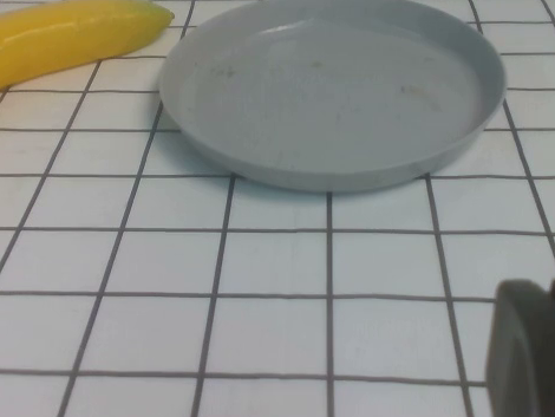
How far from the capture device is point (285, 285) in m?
0.310

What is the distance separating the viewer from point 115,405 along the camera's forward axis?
26.7 cm

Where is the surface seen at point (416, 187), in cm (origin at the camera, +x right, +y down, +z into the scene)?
(6.9, -1.1, 35.6)

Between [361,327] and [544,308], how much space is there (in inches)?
7.50

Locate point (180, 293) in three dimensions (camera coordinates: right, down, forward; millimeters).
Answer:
(-42, 37, 309)

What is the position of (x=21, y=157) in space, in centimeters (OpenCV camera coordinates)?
(-13.8, -2.8, 38.9)

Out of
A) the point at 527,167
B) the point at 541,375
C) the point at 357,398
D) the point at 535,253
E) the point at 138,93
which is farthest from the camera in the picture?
the point at 138,93

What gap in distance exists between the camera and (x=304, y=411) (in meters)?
0.262

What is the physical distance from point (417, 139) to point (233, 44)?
14.6 centimetres

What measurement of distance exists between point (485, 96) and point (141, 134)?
7.62 inches

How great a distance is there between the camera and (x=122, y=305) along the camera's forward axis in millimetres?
306

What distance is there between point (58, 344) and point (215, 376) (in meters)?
0.067

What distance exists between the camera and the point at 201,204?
0.353 m

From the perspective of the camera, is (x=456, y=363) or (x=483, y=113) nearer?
(x=456, y=363)

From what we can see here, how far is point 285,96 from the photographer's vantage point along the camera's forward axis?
1.364 ft

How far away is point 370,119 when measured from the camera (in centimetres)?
39.5

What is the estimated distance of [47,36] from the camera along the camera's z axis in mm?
423

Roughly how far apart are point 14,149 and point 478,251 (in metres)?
0.251

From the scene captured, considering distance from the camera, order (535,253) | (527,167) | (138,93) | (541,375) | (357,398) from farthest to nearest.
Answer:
(138,93) > (527,167) > (535,253) > (357,398) > (541,375)

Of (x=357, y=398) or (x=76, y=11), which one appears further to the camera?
(x=76, y=11)

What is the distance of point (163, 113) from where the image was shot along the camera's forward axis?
1.361 feet

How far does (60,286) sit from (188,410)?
9.0 centimetres

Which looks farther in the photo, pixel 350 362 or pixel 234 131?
pixel 234 131
